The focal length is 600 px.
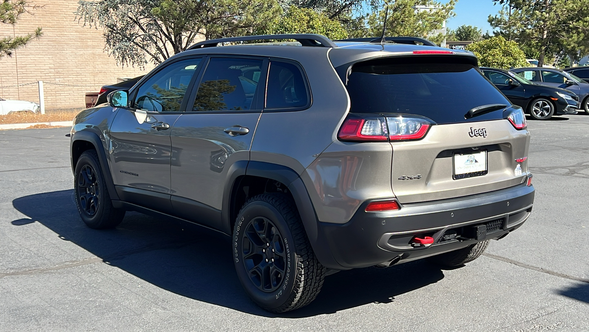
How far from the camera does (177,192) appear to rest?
4867mm

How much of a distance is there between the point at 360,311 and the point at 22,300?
7.78 feet

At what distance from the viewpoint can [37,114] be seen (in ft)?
65.7

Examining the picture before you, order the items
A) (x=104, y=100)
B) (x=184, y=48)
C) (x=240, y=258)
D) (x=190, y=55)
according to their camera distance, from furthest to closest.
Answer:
(x=184, y=48) → (x=104, y=100) → (x=190, y=55) → (x=240, y=258)

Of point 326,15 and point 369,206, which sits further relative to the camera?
point 326,15

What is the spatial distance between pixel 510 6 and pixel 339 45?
126 feet

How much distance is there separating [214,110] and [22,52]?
81.5 feet

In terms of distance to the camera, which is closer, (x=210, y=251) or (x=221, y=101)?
(x=221, y=101)

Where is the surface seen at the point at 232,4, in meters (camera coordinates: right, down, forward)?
(-2.03, -5.23, 19.44)

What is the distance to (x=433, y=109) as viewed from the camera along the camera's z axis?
12.3 feet

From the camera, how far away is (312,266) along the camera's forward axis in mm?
3816

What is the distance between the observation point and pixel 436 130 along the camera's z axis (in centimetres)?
363

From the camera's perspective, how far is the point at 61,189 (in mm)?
8070

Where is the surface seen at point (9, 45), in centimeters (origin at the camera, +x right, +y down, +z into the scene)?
(-883, -373, 1853)

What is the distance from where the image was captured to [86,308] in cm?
406

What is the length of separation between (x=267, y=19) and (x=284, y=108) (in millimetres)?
17153

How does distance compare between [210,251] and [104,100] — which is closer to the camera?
[210,251]

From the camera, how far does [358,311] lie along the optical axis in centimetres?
407

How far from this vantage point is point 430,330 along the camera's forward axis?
374 centimetres

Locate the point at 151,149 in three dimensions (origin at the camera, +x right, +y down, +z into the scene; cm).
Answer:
(-122, -14, 511)

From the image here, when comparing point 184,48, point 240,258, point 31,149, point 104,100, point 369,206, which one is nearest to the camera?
point 369,206

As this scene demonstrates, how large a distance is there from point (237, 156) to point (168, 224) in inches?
97.5

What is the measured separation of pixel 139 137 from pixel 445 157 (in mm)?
2778
